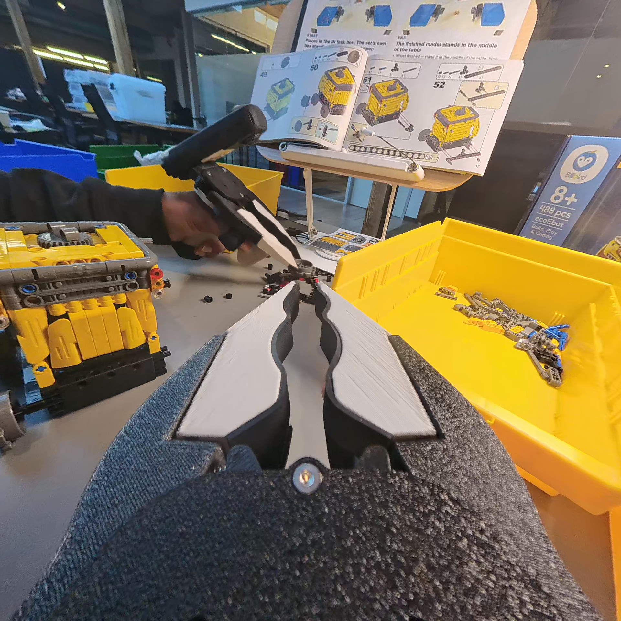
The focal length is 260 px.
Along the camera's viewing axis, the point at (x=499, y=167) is 164.1 cm out.
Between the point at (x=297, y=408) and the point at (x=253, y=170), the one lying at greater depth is the point at (x=253, y=170).
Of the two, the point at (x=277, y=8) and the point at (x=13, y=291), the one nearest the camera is the point at (x=13, y=291).
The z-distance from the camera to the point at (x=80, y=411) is 18.9 cm.
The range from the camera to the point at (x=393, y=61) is 34.1 cm.
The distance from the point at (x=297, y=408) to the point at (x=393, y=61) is 44.2 cm.
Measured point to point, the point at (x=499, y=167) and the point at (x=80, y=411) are 221.4 cm apart.
